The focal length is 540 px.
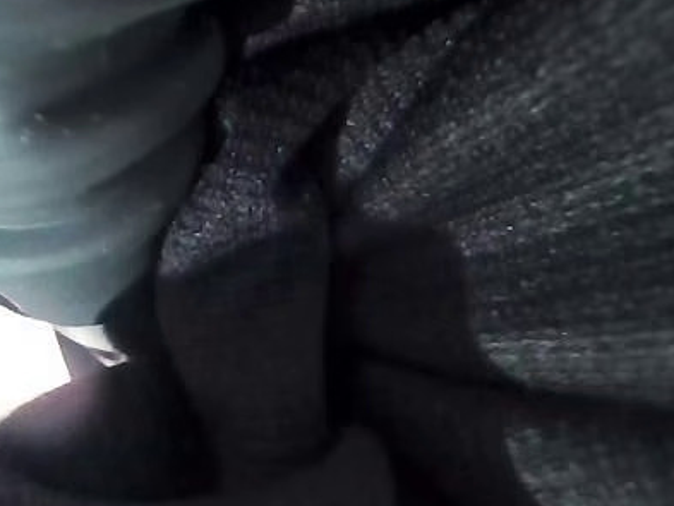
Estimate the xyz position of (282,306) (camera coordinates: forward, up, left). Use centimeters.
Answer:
(6.1, -0.6, 0.6)

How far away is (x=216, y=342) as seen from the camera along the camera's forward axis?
0.059 meters

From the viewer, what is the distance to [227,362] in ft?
0.196

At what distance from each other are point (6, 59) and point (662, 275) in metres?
0.067

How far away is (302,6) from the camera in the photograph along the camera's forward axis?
6.3 centimetres

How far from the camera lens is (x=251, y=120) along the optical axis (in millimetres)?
63

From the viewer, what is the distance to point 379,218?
0.063 meters

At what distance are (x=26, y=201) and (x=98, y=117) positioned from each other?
0.040 feet

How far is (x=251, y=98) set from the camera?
64mm

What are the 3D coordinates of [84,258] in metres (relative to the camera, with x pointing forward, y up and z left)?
(0.063, 0.000, 0.031)

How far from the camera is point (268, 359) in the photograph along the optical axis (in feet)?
0.199

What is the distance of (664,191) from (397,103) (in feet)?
0.088

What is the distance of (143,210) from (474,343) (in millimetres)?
41

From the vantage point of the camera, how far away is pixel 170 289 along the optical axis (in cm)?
6.2

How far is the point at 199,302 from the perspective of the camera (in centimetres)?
6.0

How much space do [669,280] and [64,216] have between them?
2.43 inches

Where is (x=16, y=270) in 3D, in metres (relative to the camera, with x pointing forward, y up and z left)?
(0.063, -0.002, 0.040)
